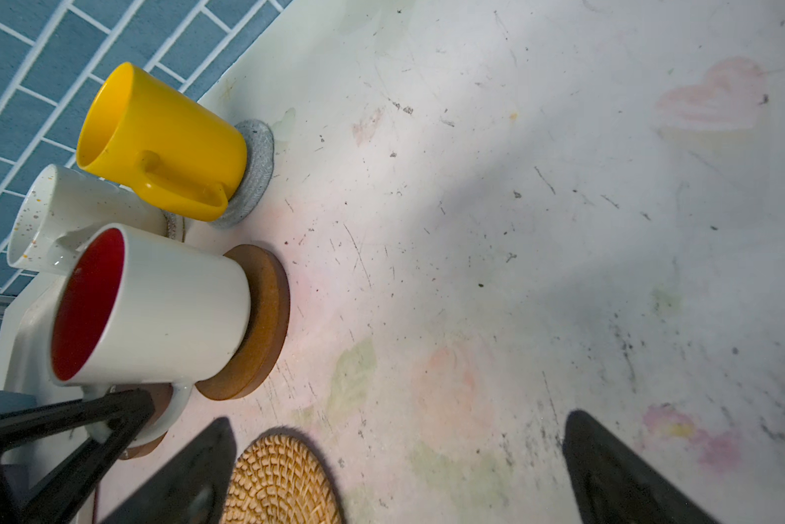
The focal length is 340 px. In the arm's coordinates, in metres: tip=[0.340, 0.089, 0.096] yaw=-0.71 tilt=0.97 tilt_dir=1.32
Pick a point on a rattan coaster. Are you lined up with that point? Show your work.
Rattan coaster: at (277, 479)
Where the gripper would land if lowered vertically: (489, 408)
Error right in the picture ≈ -0.133 m
Error up in the picture ≈ -0.042 m
Picture right, in the arm's axes = (cos(yaw), sin(yaw)) = (cos(-0.71), sin(-0.71)) = (0.758, -0.652)
Picture up, in the arm's axes = (-sin(yaw), cos(yaw)) = (0.652, 0.758)
Move = error right × picture right + error up × picture up = -0.133 × (0.758, -0.652) + (-0.042) × (0.652, 0.758) = (-0.128, 0.055) m
Target = tip + move = (0.340, 0.089) + (-0.128, 0.055) = (0.212, 0.144) m
Distance to move = √((-0.128)² + 0.055²) = 0.139 m
Lined up (within 0.02 m)? 0.139 ≥ 0.02, so no
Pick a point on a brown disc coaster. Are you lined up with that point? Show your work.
Brown disc coaster: at (266, 319)
Where the gripper would land if lowered vertically: (489, 408)
Error right in the picture ≈ -0.149 m
Error up in the picture ≈ 0.049 m
Picture right, in the arm's axes = (cos(yaw), sin(yaw)) = (cos(-0.71), sin(-0.71)) = (0.758, -0.652)
Picture up, in the arm's axes = (-sin(yaw), cos(yaw)) = (0.652, 0.758)
Move = error right × picture right + error up × picture up = -0.149 × (0.758, -0.652) + 0.049 × (0.652, 0.758) = (-0.081, 0.134) m
Target = tip + move = (0.340, 0.089) + (-0.081, 0.134) = (0.259, 0.223) m
Distance to move = √((-0.081)² + 0.134²) = 0.157 m
Lined up (within 0.02 m)? 0.157 ≥ 0.02, so no
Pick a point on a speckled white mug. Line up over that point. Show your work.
Speckled white mug: at (59, 211)
Where the gripper would land if lowered vertically: (489, 408)
Error right in the picture ≈ -0.314 m
Error up in the picture ≈ 0.135 m
Picture right, in the arm's axes = (cos(yaw), sin(yaw)) = (cos(-0.71), sin(-0.71)) = (0.758, -0.652)
Picture up, in the arm's axes = (-sin(yaw), cos(yaw)) = (0.652, 0.758)
Move = error right × picture right + error up × picture up = -0.314 × (0.758, -0.652) + 0.135 × (0.652, 0.758) = (-0.150, 0.307) m
Target = tip + move = (0.340, 0.089) + (-0.150, 0.307) = (0.190, 0.396) m
Distance to move = √((-0.150)² + 0.307²) = 0.342 m
Already lined up (within 0.02 m)? 0.342 ≥ 0.02, so no
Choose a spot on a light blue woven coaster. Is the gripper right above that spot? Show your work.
Light blue woven coaster: at (259, 170)
Where the gripper would land if lowered vertically: (489, 408)
Error right in the picture ≈ -0.185 m
Error up in the picture ≈ 0.175 m
Picture right, in the arm's axes = (cos(yaw), sin(yaw)) = (cos(-0.71), sin(-0.71)) = (0.758, -0.652)
Picture up, in the arm's axes = (-sin(yaw), cos(yaw)) = (0.652, 0.758)
Move = error right × picture right + error up × picture up = -0.185 × (0.758, -0.652) + 0.175 × (0.652, 0.758) = (-0.026, 0.253) m
Target = tip + move = (0.340, 0.089) + (-0.026, 0.253) = (0.314, 0.342) m
Distance to move = √((-0.026)² + 0.253²) = 0.254 m
Lined up (within 0.02 m)? 0.254 ≥ 0.02, so no
